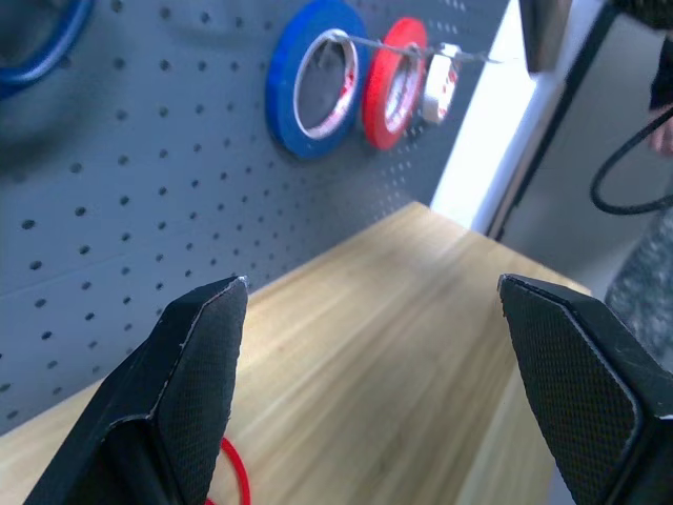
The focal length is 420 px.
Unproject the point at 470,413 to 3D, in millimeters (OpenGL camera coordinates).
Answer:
(115, -137, -348)

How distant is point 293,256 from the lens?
43.7 cm

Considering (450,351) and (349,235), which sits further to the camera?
(349,235)

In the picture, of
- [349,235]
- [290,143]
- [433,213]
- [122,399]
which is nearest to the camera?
[122,399]

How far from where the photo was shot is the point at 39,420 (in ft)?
0.887

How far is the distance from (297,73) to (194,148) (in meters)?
0.090

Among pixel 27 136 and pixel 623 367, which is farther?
pixel 27 136

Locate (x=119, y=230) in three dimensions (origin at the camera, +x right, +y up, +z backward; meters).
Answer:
(-0.130, 0.013, -0.249)

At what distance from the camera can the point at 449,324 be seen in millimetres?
438

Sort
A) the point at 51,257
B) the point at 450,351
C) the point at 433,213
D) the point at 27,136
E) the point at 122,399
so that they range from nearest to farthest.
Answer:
the point at 122,399 < the point at 27,136 < the point at 51,257 < the point at 450,351 < the point at 433,213

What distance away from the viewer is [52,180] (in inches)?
7.86

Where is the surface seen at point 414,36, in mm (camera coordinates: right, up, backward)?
(73, 196, -374)

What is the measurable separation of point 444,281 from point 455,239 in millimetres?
129

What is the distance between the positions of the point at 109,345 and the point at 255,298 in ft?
0.451

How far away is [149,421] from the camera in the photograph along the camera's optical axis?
0.057 meters

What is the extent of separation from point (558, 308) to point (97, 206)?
233 mm

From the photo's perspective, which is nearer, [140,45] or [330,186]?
[140,45]

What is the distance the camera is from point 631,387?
2.38 inches

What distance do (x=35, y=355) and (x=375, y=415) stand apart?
23.6cm

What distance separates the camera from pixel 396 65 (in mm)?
385

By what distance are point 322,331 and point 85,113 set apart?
0.256 m

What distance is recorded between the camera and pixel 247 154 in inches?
11.96

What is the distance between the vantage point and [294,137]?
1.048 feet
